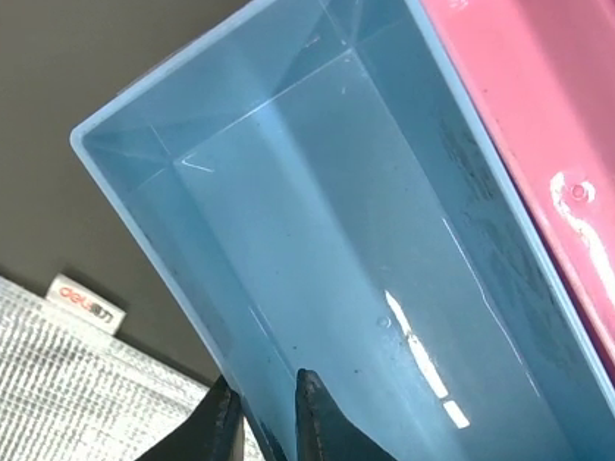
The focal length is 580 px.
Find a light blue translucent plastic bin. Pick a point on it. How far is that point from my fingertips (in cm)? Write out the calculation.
Where the fingertips would meet: pixel (270, 386), depth ≈ 14.9 cm
Light blue translucent plastic bin: pixel (304, 171), depth ≈ 18.1 cm
Forward = object depth - fingertip depth = 18.1 - 14.9 = 3.2 cm
Right of the fingertips ≈ 1.1 cm
Down from the fingertips ≈ -6.4 cm
Total distance = sqrt(forward^2 + right^2 + down^2) = sqrt(3.2^2 + 1.1^2 + (-6.4)^2) = 7.2 cm
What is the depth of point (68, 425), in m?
0.204
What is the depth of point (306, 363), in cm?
19.5
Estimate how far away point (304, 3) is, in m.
0.126
